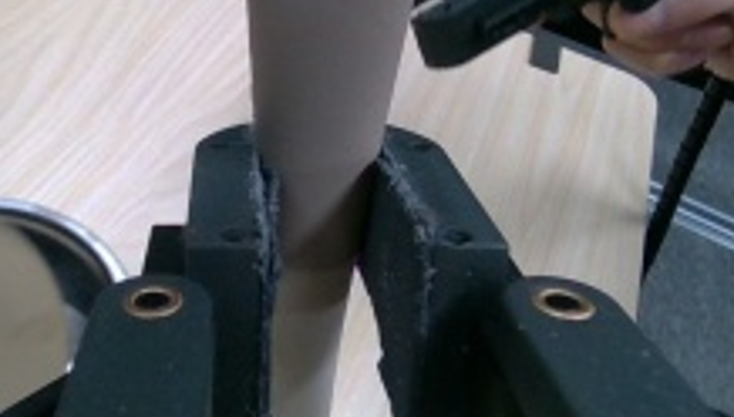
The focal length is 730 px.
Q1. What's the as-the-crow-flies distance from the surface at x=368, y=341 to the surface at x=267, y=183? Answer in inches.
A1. Looks like 10.8 in.

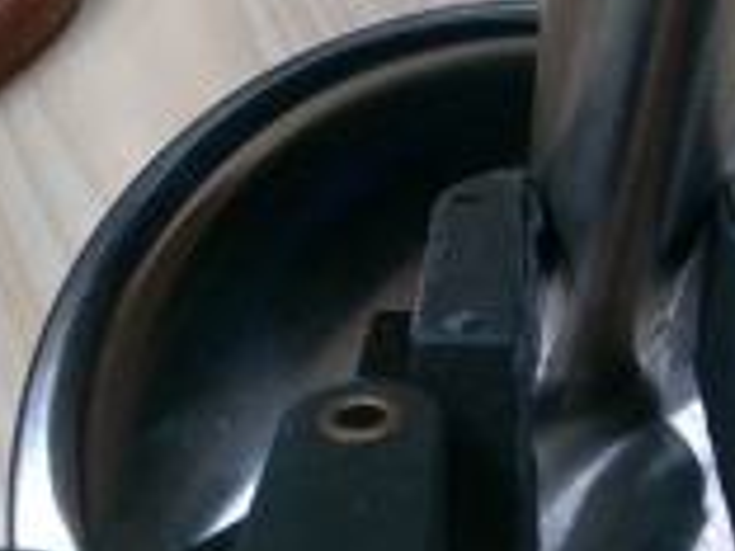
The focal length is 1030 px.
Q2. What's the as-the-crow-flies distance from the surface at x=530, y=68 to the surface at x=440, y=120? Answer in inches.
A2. Looks like 0.7 in.

